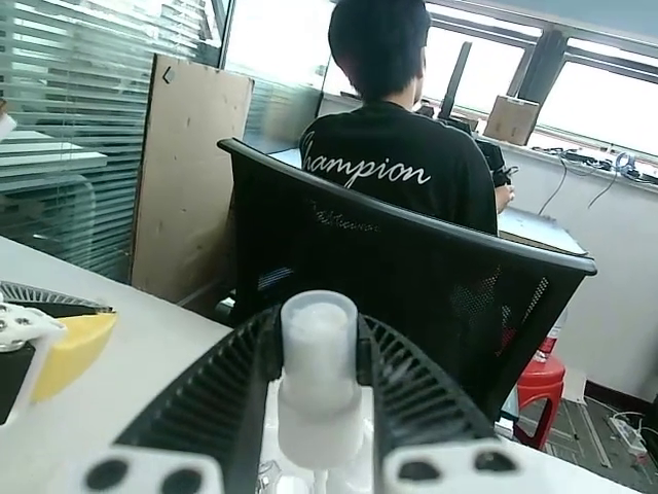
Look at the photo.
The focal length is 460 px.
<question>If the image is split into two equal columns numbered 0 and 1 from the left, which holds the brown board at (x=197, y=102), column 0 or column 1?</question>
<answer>Column 0</answer>
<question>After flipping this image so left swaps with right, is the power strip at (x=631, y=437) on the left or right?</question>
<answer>Left</answer>
